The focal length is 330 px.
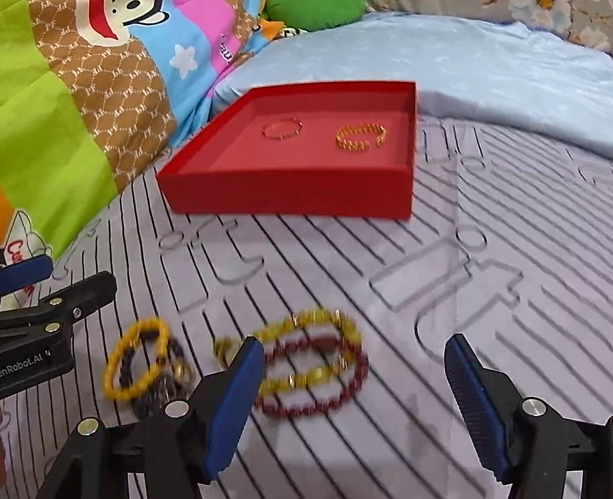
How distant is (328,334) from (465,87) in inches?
15.92

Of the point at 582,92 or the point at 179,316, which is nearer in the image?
the point at 179,316

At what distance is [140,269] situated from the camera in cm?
27.9

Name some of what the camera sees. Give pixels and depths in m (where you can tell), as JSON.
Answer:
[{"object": "dark red bead bracelet", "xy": [320, 382]}, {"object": "striped lilac mat", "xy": [538, 275], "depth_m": 0.198}, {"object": "gold bead bracelet", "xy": [314, 350]}]

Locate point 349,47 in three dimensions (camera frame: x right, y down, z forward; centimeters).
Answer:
(7.8, -43.6, 61.7)

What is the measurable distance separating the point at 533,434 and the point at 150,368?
214 millimetres

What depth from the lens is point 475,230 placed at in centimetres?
24.1

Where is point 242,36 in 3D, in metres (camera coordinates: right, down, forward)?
(-0.158, -0.467, 0.616)

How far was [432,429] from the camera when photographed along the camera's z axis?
0.483 feet

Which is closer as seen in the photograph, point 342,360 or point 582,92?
point 342,360

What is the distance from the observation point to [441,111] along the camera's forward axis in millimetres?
394

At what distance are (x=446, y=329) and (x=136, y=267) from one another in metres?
0.266

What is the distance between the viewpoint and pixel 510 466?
52 mm

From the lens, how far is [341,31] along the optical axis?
81.2 centimetres

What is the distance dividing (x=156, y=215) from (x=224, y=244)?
0.113 meters

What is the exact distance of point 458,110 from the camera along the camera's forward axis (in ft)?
1.249

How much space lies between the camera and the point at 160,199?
35.8 centimetres

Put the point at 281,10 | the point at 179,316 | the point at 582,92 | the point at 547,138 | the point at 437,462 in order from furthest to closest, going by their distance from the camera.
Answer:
the point at 281,10
the point at 582,92
the point at 547,138
the point at 179,316
the point at 437,462
